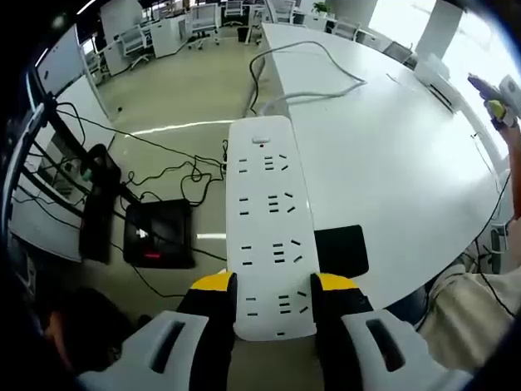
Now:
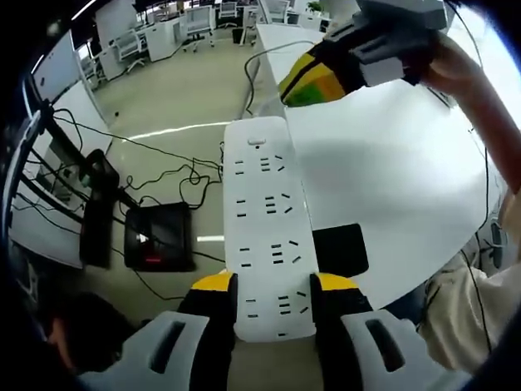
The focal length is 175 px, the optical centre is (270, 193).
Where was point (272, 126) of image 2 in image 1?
[277, 126]
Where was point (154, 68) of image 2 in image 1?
[158, 64]
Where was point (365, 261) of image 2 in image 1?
[365, 262]
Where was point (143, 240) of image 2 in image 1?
[142, 235]
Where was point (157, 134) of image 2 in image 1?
[160, 130]
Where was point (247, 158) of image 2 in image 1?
[251, 156]
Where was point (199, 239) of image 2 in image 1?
[199, 236]
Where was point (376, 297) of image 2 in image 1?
[375, 299]
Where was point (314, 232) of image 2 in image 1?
[316, 232]
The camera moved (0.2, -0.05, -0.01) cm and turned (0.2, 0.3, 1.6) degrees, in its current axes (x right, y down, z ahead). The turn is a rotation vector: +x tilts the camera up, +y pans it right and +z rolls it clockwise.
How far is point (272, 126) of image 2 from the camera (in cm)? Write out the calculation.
Same point in image 1: (277, 126)
Lens distortion: small
Without the rotation = (277, 126) rotated by (-0.2, -0.3, -1.6) degrees = (274, 127)
Parallax in x = 274 - 272 = 2 px, too small to triangulate
Depth ≈ 18.8 cm
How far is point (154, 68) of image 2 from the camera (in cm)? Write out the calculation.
Same point in image 1: (158, 64)
Lens distortion: too large to triangulate
Depth ≈ 177.8 cm
